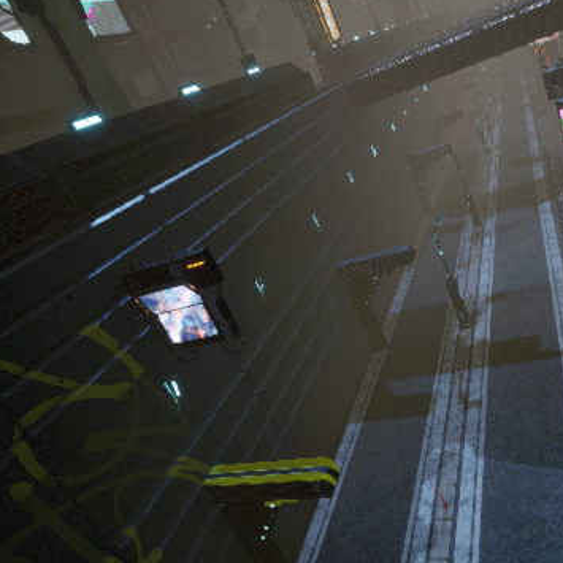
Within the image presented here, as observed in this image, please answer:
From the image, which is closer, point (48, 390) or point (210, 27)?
point (48, 390)

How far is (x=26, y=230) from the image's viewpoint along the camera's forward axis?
1198cm

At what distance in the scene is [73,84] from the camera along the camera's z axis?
1855cm

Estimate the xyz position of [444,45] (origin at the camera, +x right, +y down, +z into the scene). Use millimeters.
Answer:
(8846, -12738, 25837)

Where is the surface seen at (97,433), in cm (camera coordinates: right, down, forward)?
(-390, 327, 1180)

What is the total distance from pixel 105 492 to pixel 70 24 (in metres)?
14.6

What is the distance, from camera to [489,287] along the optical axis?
83.0 ft

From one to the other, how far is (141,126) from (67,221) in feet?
15.0

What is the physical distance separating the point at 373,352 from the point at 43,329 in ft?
55.7

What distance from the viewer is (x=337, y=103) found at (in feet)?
92.0

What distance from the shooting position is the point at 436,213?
126 ft

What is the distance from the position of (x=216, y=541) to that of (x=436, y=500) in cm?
685

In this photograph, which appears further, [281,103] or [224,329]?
[281,103]

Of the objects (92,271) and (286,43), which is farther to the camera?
(286,43)

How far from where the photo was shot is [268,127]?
813 inches

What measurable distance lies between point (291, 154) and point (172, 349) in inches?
468

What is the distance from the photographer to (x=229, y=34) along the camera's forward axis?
40830 millimetres

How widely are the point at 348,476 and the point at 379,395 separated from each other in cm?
428

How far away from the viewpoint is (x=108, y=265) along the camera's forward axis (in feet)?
41.5

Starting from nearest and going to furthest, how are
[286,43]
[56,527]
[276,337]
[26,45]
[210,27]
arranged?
[56,527], [276,337], [26,45], [210,27], [286,43]

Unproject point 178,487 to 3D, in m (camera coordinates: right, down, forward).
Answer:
(-2.41, 5.00, 13.06)

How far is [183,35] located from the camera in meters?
37.9

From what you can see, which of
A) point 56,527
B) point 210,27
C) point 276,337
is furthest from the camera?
point 210,27
